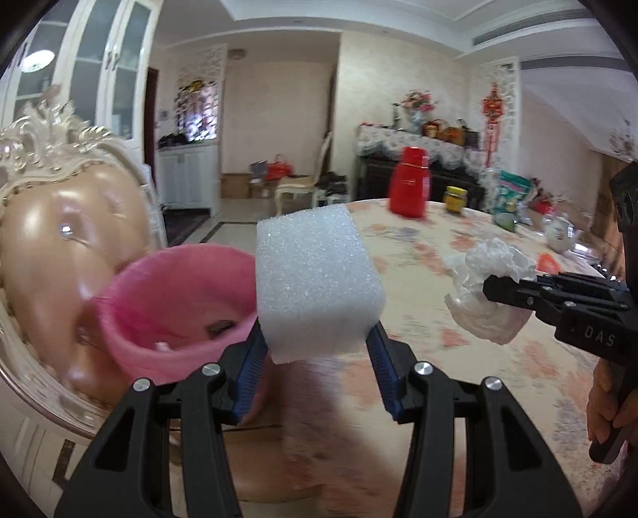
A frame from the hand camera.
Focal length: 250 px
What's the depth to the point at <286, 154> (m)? About 3.818 m
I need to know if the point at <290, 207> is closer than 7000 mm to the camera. Yes
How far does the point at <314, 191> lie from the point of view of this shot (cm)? About 270.8 cm
